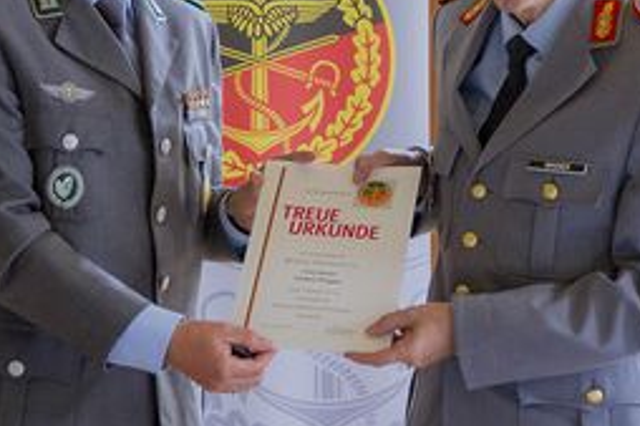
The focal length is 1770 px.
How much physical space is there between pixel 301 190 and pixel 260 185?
2.6 inches

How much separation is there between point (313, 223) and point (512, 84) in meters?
0.33

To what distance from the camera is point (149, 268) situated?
7.57ft

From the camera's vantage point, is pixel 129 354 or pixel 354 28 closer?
pixel 129 354

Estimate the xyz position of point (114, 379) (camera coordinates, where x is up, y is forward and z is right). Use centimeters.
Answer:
(-21, 228, -26)

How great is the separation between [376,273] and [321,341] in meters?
0.11

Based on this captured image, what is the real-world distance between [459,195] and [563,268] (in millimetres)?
156

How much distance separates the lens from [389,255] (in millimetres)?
2281

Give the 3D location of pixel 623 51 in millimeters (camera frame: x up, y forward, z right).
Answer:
(191, 2109, 359)

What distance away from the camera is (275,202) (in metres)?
2.35

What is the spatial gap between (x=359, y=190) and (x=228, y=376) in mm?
309

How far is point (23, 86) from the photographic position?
2.23 m

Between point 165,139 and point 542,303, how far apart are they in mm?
545

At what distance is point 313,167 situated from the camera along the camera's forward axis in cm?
237

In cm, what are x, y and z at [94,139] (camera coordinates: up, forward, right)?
(9, 225, -29)

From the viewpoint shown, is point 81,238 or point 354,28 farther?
point 354,28

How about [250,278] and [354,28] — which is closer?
[250,278]

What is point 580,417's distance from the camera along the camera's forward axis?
2129mm

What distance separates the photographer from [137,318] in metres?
2.19

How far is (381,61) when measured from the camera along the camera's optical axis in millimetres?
3323

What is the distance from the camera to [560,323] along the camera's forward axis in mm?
2063
